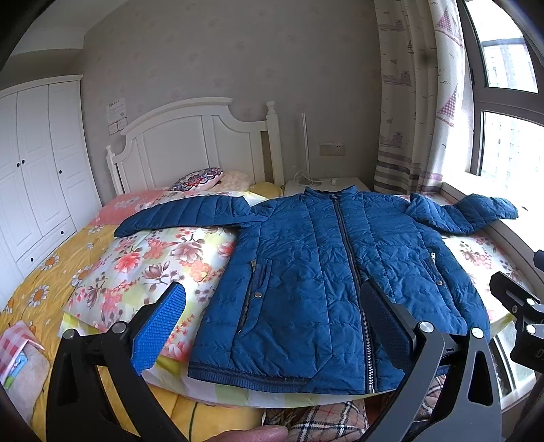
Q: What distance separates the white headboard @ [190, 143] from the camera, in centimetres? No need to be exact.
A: ~132 cm.
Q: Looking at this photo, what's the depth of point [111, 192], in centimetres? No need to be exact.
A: ~160 cm.
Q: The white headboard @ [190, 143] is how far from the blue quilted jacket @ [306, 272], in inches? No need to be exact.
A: ~52 in.
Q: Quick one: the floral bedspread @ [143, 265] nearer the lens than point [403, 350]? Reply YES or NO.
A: NO.
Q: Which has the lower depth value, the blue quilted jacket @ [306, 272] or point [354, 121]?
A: The blue quilted jacket @ [306, 272].
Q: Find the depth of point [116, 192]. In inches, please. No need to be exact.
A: ~61 in.
